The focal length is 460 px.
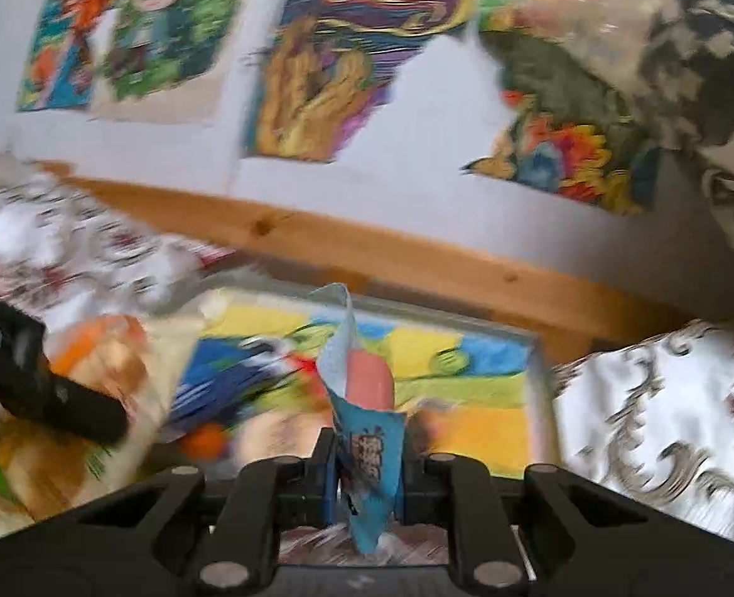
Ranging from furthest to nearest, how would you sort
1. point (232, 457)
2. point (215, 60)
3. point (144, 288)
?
point (215, 60), point (144, 288), point (232, 457)

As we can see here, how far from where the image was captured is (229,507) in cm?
7.2

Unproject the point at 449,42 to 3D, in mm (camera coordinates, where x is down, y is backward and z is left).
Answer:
(-318, -508, -102)

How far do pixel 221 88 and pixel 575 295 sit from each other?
52.1cm

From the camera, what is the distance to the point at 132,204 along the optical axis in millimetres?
554

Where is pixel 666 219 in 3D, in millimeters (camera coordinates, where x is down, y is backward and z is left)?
(-103, -483, -369)

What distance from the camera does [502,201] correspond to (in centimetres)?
52.8

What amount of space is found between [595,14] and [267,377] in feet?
1.639

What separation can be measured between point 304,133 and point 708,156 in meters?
0.458

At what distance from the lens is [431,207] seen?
54.7cm

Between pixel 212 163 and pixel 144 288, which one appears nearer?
pixel 144 288

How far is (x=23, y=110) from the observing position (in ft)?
2.182

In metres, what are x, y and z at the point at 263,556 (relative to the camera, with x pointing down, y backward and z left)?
(0.036, -0.058, 0.015)

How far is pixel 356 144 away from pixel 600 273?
0.336 metres

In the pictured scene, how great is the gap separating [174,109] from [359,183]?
0.993 ft

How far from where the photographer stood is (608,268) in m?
0.508

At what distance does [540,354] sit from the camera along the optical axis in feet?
1.342

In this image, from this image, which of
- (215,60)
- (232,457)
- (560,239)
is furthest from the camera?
(215,60)

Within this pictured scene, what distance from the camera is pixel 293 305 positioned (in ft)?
1.599

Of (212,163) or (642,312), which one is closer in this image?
(642,312)

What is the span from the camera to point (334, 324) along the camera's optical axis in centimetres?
47.1

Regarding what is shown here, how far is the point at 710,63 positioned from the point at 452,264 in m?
0.326

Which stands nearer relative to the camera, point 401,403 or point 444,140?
point 401,403
